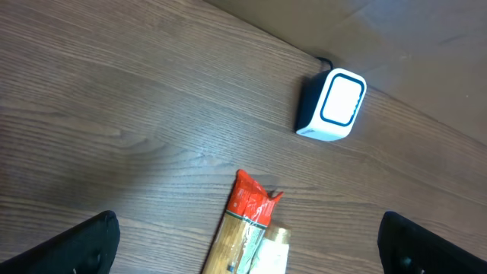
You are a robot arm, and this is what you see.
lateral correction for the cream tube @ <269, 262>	right
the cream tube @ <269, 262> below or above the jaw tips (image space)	below
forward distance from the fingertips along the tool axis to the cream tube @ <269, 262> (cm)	20.1
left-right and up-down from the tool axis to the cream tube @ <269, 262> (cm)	4.2 right and 28.7 down
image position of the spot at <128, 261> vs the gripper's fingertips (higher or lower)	lower
